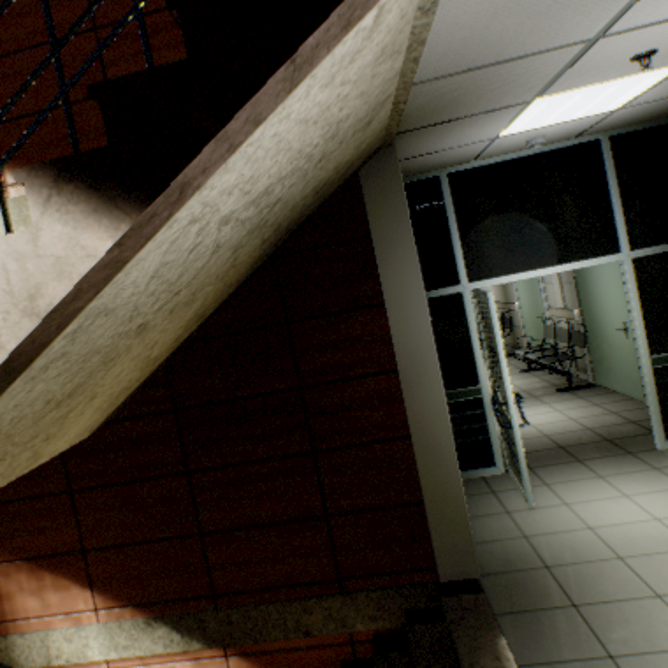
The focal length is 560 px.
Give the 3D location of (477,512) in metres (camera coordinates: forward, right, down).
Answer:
(5.44, 1.28, 1.63)

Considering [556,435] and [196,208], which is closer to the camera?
[196,208]

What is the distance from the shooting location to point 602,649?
11.2 ft

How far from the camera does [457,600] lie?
409cm

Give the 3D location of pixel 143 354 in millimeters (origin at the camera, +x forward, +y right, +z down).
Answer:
(3216, -1137, 116)

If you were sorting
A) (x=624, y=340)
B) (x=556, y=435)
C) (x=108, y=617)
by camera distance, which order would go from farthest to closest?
1. (x=624, y=340)
2. (x=556, y=435)
3. (x=108, y=617)

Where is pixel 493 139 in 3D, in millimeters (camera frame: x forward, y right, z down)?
(5179, 1387, -1745)

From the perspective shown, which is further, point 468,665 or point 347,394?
point 347,394

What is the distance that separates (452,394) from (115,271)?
5012 millimetres

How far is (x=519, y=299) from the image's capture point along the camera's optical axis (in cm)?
1241

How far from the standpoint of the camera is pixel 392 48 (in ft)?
7.18

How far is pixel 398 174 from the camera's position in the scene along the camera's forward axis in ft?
13.5

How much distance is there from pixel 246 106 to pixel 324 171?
5.35ft

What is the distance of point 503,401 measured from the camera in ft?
18.6

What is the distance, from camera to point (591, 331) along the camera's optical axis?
9124 millimetres

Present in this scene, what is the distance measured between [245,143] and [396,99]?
1.57 meters

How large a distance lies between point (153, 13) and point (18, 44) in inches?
44.2

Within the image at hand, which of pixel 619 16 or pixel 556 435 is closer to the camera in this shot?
pixel 619 16

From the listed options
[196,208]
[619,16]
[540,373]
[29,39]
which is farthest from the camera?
[540,373]

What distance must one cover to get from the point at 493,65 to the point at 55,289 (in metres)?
2.65

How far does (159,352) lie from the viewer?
3.61 m

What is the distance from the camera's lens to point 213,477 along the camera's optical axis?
14.3 ft

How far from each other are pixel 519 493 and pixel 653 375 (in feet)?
6.24
